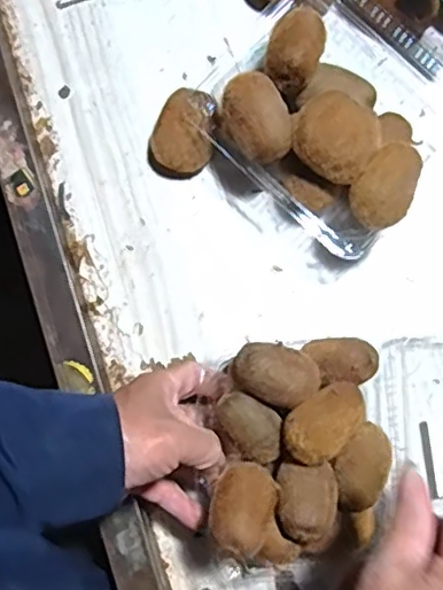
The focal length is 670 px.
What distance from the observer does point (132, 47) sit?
1.783ft

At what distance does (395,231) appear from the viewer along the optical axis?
0.52 meters

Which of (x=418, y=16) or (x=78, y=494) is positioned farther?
(x=418, y=16)

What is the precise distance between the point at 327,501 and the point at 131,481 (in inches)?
5.11

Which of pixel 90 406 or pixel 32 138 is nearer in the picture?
pixel 90 406

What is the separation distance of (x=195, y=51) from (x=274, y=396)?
11.32 inches

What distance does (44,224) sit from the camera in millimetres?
495

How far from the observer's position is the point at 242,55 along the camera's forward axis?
54.3 centimetres

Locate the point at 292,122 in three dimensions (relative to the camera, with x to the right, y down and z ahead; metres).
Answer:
(0.049, -0.120, 0.464)

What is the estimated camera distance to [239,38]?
54.3 centimetres

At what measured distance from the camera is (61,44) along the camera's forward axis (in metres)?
0.55

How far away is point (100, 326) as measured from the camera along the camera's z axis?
0.52m

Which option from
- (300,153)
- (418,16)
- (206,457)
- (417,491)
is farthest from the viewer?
(418,16)

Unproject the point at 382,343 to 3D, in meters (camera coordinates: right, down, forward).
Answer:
(0.125, 0.038, 0.511)

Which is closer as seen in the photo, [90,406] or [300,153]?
[90,406]

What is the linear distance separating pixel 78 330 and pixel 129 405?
0.330 feet

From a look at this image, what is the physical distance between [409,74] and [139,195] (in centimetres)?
23.9

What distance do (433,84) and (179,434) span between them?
0.35 m

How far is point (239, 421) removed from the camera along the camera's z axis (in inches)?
17.40

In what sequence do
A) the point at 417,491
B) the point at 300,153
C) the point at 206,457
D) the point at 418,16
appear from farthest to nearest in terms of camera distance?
the point at 418,16, the point at 300,153, the point at 206,457, the point at 417,491

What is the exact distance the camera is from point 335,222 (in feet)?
1.72

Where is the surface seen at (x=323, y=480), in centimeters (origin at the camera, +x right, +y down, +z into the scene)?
(6.7, 12.1, 43.6)

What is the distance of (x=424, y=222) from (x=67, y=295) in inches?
10.91
